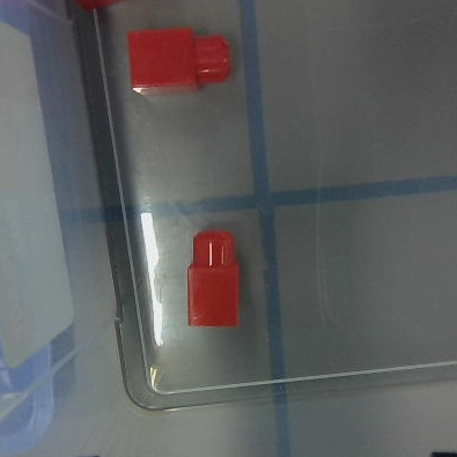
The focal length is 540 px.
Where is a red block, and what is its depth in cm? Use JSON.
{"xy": [213, 271], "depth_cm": 32.2}
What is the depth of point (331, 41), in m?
0.329
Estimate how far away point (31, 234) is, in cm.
25.0
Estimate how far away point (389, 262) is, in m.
0.356
